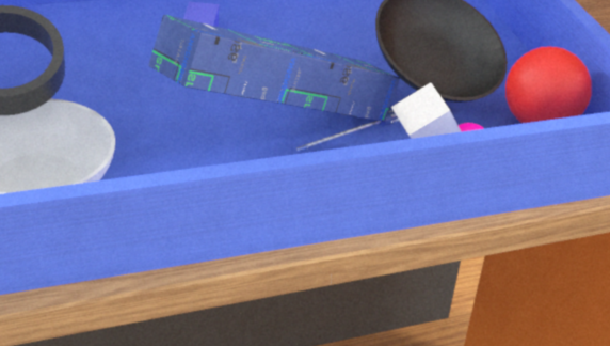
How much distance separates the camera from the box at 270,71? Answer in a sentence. It's roughly 763 mm from the lens.
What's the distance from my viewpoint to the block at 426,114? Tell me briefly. 790 mm from the camera.
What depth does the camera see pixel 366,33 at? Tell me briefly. Depth: 998 mm.
